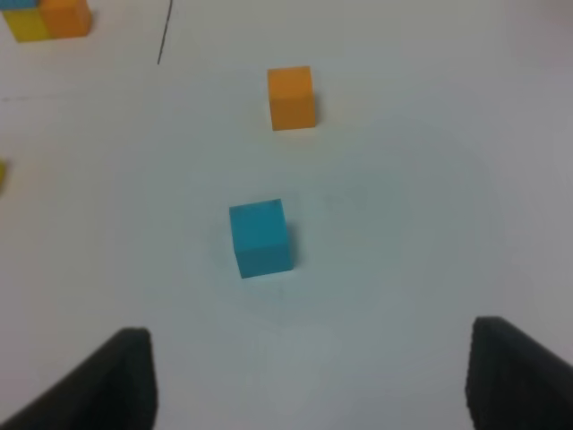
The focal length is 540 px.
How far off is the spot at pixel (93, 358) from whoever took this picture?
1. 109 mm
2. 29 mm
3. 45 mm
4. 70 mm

1. 109 mm

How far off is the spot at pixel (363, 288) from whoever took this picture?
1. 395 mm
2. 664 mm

1. 395 mm

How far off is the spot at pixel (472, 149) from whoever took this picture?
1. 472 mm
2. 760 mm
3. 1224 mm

1. 472 mm

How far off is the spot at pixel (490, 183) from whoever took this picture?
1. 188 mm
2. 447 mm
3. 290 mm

2. 447 mm

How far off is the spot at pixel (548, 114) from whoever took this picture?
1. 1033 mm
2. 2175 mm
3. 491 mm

3. 491 mm

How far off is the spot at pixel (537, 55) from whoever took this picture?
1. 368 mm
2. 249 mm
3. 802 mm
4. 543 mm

4. 543 mm

